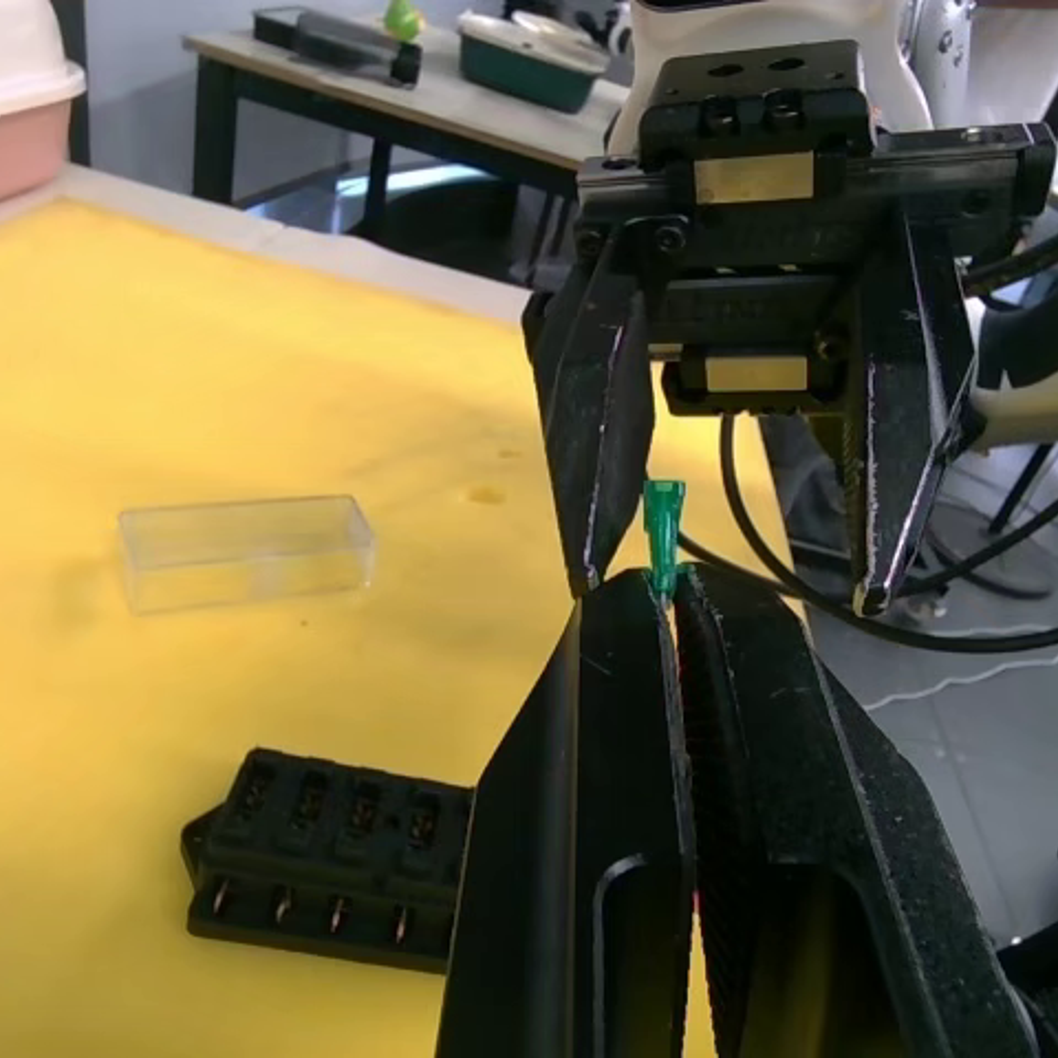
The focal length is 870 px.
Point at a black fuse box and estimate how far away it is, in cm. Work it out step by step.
Position in the image: (325, 858)
Endpoints: (306, 950), (335, 763)
Apparent size = √((335 - 306)² + (950 - 763)²) = 189 px
Physical size ≈ 4.8 cm
Distance from the camera = focal length · physical size / apparent size = 870 · 4.8 / 189 = 22.1 cm
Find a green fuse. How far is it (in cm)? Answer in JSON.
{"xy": [662, 494], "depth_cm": 10.3}
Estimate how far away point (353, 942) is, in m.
0.225
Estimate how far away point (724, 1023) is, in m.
0.066
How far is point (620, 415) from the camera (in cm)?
13.2
